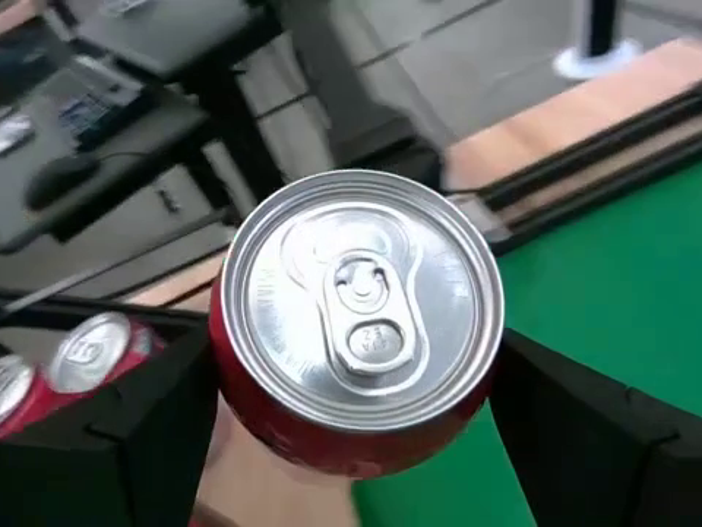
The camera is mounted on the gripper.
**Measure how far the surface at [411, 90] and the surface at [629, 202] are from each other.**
208 cm

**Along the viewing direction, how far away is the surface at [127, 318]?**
28 cm

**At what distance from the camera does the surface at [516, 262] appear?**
43 cm

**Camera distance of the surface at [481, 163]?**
52 cm

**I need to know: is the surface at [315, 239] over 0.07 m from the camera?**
yes

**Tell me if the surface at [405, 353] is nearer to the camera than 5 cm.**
no

